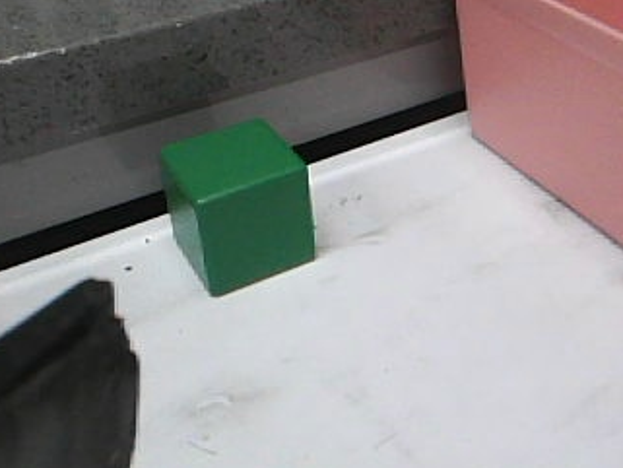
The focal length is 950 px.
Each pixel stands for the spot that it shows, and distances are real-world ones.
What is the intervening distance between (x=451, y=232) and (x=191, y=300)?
0.378 feet

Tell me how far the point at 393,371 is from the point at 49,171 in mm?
171

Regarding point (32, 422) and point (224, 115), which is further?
point (224, 115)

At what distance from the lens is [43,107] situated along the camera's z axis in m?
0.399

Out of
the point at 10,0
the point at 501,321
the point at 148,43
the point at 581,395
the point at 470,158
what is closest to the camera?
the point at 581,395

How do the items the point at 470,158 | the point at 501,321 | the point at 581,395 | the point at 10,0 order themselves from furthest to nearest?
1. the point at 470,158
2. the point at 10,0
3. the point at 501,321
4. the point at 581,395

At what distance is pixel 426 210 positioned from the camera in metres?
0.436

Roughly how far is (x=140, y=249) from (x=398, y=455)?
0.540 feet

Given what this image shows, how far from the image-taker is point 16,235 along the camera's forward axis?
0.431 meters

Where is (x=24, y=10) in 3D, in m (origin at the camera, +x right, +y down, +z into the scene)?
(-0.124, -0.098, 0.424)

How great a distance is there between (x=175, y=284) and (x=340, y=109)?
122 millimetres

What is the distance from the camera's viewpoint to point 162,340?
385 millimetres

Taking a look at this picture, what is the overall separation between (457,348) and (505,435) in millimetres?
45

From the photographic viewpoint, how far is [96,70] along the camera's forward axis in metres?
0.401

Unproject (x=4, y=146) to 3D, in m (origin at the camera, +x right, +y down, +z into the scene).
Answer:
(-0.123, -0.036, 0.402)

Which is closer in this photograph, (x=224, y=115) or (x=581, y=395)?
(x=581, y=395)

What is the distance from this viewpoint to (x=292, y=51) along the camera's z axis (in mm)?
436

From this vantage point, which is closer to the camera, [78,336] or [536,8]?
[78,336]

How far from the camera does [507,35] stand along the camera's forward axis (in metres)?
0.410

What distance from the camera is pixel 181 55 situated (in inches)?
16.26

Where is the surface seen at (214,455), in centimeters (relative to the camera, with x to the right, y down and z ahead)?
(-3.2, 7.4, 33.8)

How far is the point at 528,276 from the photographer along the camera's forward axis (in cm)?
39.1

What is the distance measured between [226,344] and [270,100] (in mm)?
125
